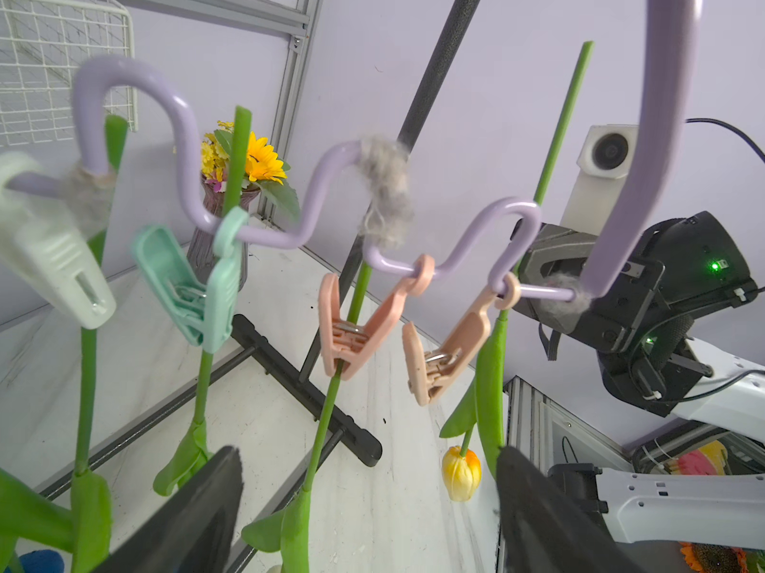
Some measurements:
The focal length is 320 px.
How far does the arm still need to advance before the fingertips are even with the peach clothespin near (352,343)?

4.3 cm.

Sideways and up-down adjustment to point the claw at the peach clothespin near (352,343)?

0.8 cm left / 1.0 cm up.

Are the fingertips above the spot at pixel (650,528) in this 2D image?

Yes.

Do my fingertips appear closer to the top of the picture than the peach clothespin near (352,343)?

No.

